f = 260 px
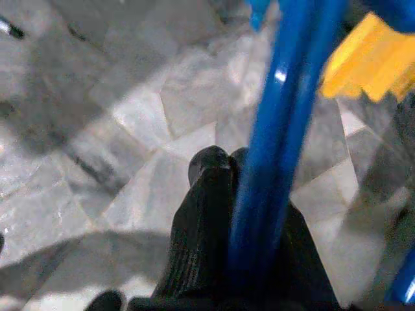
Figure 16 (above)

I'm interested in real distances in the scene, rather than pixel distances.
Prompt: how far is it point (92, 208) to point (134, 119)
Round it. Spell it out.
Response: twenty-seven centimetres

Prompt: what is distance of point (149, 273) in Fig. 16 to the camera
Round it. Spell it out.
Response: sixty-three centimetres

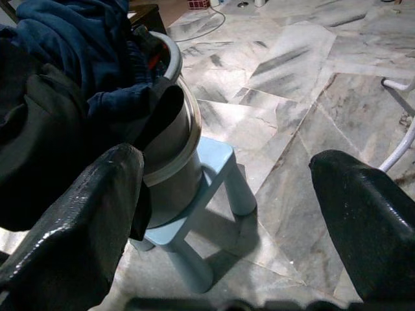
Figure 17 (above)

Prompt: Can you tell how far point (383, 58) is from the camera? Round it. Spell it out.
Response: one hundred twelve centimetres

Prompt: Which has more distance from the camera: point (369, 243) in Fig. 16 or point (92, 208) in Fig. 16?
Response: point (369, 243) in Fig. 16

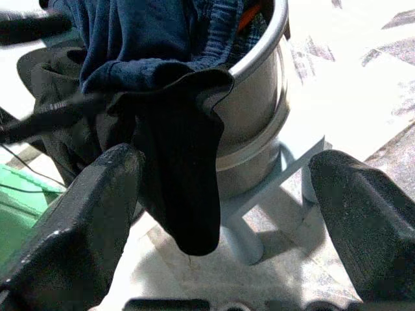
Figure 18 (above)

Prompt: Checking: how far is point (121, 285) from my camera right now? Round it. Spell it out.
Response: seventy-seven centimetres

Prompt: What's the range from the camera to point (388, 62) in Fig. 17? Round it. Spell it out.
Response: one hundred ten centimetres

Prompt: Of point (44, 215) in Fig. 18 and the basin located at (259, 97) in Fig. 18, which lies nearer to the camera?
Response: point (44, 215) in Fig. 18

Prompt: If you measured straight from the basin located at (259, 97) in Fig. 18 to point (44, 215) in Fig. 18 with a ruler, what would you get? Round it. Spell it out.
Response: twenty-nine centimetres

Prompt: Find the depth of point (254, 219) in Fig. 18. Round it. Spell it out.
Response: seventy-three centimetres

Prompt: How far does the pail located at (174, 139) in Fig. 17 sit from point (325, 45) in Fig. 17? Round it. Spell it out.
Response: one hundred twenty-one centimetres

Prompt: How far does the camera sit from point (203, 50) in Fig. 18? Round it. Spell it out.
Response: twenty-nine centimetres

